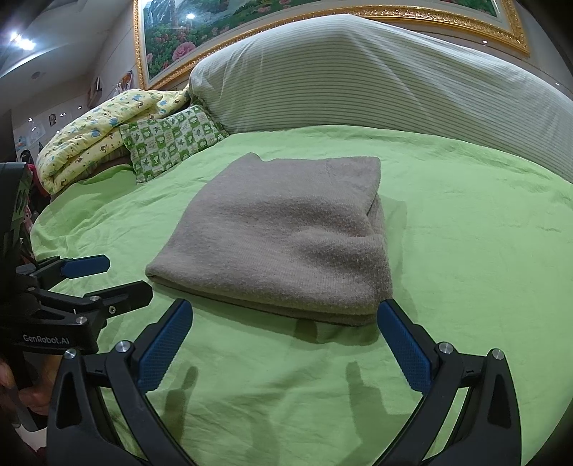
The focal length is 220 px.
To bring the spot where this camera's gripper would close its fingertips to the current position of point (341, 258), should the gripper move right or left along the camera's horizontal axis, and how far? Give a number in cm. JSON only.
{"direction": "right", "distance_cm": 3.6}

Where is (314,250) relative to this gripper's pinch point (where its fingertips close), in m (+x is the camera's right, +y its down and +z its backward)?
(0.019, -0.030, -0.030)

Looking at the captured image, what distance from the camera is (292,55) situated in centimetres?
40.9

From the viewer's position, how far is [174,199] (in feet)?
1.217

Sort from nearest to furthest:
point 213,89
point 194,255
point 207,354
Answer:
1. point 207,354
2. point 194,255
3. point 213,89

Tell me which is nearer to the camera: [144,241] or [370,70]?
[144,241]

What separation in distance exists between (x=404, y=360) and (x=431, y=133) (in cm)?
52.7

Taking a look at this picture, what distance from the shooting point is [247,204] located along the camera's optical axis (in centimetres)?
20.1

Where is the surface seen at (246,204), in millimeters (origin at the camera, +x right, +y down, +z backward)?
(-37, -34, -202)

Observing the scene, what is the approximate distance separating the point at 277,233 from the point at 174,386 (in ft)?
0.472

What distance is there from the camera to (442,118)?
0.357m

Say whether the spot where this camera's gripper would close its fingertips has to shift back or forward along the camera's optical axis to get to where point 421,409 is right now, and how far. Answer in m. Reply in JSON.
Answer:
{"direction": "back", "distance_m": 0.089}

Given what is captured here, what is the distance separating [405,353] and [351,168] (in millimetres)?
230

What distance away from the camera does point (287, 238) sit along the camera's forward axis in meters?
0.176

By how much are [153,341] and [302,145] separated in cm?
48.9

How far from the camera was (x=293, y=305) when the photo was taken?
5.58 inches

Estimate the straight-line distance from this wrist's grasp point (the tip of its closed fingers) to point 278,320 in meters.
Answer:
0.040

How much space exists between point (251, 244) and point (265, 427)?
13.4 centimetres

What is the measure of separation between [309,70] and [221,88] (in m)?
0.291

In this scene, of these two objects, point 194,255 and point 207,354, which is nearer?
point 207,354

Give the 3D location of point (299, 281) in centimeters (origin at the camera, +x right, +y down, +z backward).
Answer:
(0.9, 2.7, -14.7)

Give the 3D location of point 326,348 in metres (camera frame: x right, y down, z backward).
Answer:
(0.028, 0.073, -0.138)

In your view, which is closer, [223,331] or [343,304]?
[343,304]

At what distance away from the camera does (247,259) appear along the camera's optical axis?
165 mm

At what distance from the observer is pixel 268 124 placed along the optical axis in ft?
1.865

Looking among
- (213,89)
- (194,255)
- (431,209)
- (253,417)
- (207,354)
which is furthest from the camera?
(213,89)

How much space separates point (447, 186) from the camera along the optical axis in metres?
0.274
